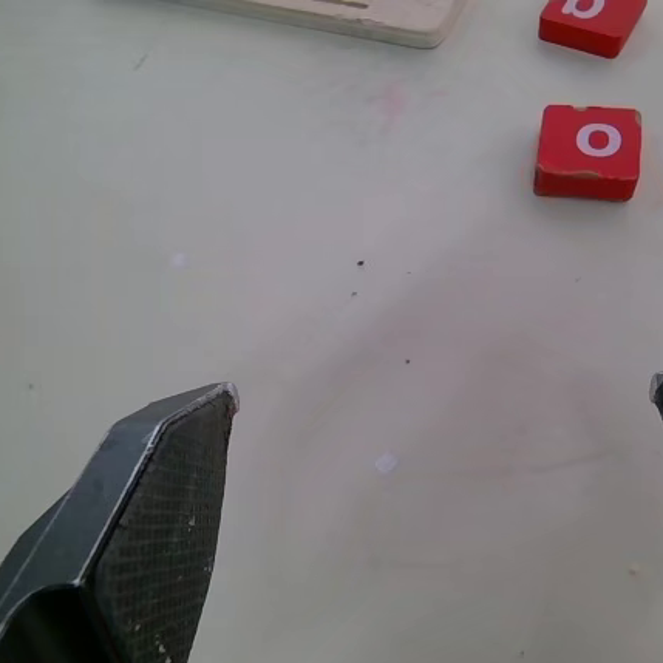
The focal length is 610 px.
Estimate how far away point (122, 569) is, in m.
0.061
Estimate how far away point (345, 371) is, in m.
0.172
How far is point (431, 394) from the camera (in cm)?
16.5
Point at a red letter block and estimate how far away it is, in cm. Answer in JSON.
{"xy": [588, 146], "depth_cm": 18.5}
